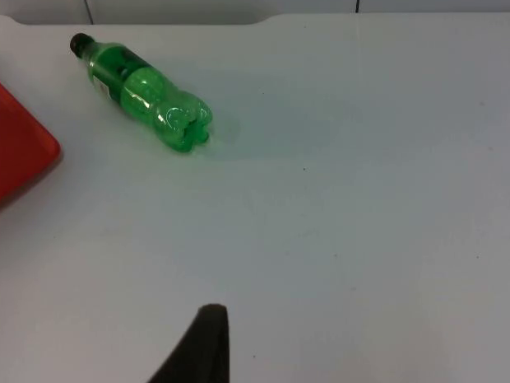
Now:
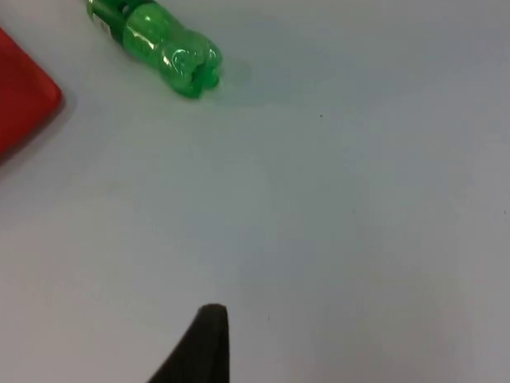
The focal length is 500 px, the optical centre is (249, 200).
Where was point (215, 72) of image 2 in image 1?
[205, 128]
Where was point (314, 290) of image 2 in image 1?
[299, 331]
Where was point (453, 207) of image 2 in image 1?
[429, 254]
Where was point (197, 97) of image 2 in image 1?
[189, 151]
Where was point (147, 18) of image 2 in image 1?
[144, 81]
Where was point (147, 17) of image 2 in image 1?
[144, 80]
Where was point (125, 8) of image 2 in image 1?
[123, 71]
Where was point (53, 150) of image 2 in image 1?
[49, 199]
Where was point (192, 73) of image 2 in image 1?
[184, 129]
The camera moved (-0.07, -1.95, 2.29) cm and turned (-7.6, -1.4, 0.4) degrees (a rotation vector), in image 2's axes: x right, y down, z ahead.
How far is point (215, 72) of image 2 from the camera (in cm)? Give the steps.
Same point in image 1: (205, 128)
Lens distortion: small
Without the rotation = (205, 128) rotated by (7.6, 1.4, -0.4) degrees = (215, 59)
Disparity in y = 59 - 72 = -13 px
Pixels from centre = 59 - 200 = -141 px
Depth = (focal length * move down - pixels from centre * move ahead) / disparity = (500 * (-1.95) - (-141) * 2.29) / (-13) = (-975 - (-322.89)) / (-13) = -652.11 / (-13) = 50.2 cm
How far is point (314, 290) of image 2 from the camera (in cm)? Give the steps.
Same point in image 1: (299, 331)
Lens distortion: small
Without the rotation = (299, 331) rotated by (7.6, 1.4, -0.4) degrees = (311, 262)
Disparity in y = 262 - 290 = -28 px
Pixels from centre = 262 - 200 = 62 px
Depth = (focal length * move down - pixels from centre * move ahead) / disparity = (500 * (-1.95) - 62 * 2.29) / (-28) = (-975 - 141.98) / (-28) = -1116.98 / (-28) = 39.9 cm
